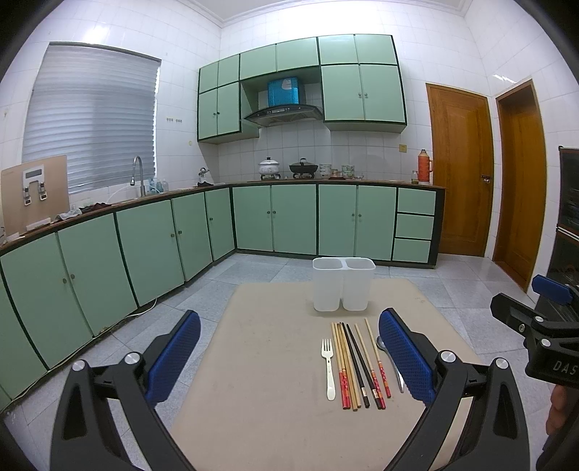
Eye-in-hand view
Input: Please tell me the depth of the sink faucet at [141, 175] as seen from the camera. [feet]
Output: 5.2 feet.
Input: what depth is point [251, 209] at
[feet]
Output: 7.5 feet.
Input: Is the range hood at [284, 113] less than 4 feet out from the lens? True or false?
Output: False.
